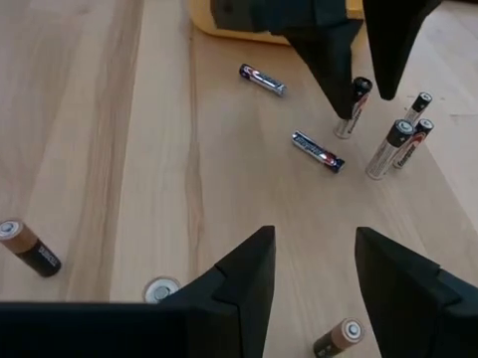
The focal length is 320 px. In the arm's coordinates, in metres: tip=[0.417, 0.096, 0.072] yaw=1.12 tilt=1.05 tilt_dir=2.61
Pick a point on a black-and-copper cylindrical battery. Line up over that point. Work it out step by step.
Black-and-copper cylindrical battery: at (346, 334)
Going straight down, the gripper lands at: (287, 308)
Error right in the image ≈ 0.019 m
Error up in the image ≈ -0.021 m
Image right, in the arm's axes = (cos(yaw), sin(yaw)) = (cos(1.12), sin(1.12)) = (0.436, 0.900)
Image up, in the arm's axes = (-sin(yaw), cos(yaw)) = (-0.900, 0.436)
Move = error right × image right + error up × image up = 0.019 × (0.436, 0.900) + (-0.021) × (-0.900, 0.436) = (0.027, 0.008) m
Target = tip + move = (0.417, 0.096) + (0.027, 0.008) = (0.444, 0.104) m
Length of the move = √(0.027² + 0.008²) = 0.028 m
Already lined up (within 0.02 m)? 0.028 ≥ 0.02, so no
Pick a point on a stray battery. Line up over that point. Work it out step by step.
Stray battery: at (252, 75)
Going straight down, the gripper lands at: (287, 308)
Error right in the image ≈ -0.032 m
Error up in the image ≈ 0.186 m
Image right, in the arm's axes = (cos(yaw), sin(yaw)) = (cos(1.12), sin(1.12)) = (0.436, 0.900)
Image up, in the arm's axes = (-sin(yaw), cos(yaw)) = (-0.900, 0.436)
Move = error right × image right + error up × image up = -0.032 × (0.436, 0.900) + 0.186 × (-0.900, 0.436) = (-0.181, 0.052) m
Target = tip + move = (0.417, 0.096) + (-0.181, 0.052) = (0.236, 0.148) m
Length of the move = √((-0.181)² + 0.052²) = 0.188 m
Already lined up (within 0.02 m)? 0.188 ≥ 0.02, so no
